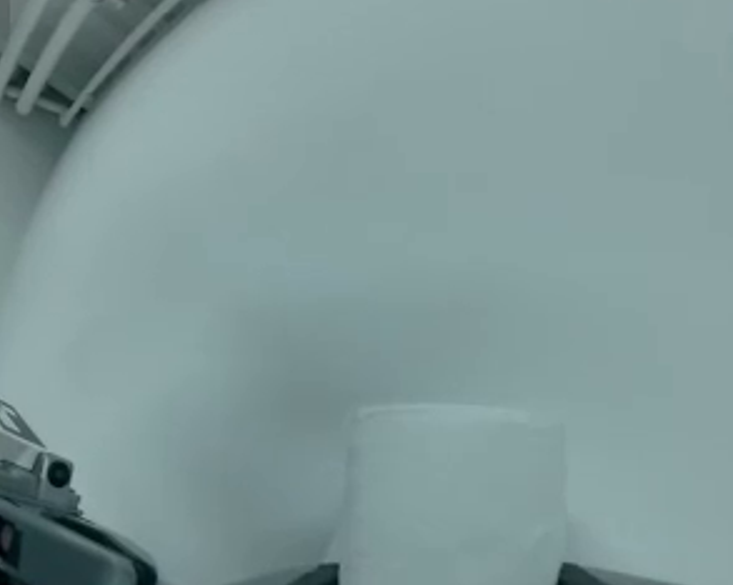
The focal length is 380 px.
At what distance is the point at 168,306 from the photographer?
13.85 inches

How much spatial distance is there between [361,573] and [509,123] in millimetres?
238

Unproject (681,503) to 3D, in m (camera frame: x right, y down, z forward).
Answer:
(0.115, 0.073, 0.093)

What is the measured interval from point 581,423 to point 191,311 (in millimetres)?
307

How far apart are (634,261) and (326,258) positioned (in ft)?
0.582

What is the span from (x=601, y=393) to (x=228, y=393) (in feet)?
0.754

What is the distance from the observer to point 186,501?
0.800 ft

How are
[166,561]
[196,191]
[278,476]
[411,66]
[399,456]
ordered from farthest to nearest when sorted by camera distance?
[196,191]
[411,66]
[166,561]
[278,476]
[399,456]

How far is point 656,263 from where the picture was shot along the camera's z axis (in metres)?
0.137

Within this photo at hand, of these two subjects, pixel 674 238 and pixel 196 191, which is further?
pixel 196 191

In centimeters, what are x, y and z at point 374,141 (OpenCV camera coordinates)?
(0.3, -10.9, 27.7)

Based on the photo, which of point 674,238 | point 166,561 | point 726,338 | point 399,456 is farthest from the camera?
point 166,561

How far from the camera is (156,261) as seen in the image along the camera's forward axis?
16.03 inches

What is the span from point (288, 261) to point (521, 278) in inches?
6.37

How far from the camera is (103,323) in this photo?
449mm

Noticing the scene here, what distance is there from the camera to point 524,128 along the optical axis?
21.0 centimetres

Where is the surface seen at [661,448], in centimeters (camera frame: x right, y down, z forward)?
(11.1, 5.5, 10.6)

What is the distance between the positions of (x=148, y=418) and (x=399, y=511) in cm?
31.6

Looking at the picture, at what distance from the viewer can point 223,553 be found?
0.206 metres

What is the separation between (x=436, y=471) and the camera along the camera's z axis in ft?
0.230

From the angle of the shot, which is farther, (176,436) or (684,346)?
(176,436)

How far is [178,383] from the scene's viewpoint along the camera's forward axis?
29.6 centimetres
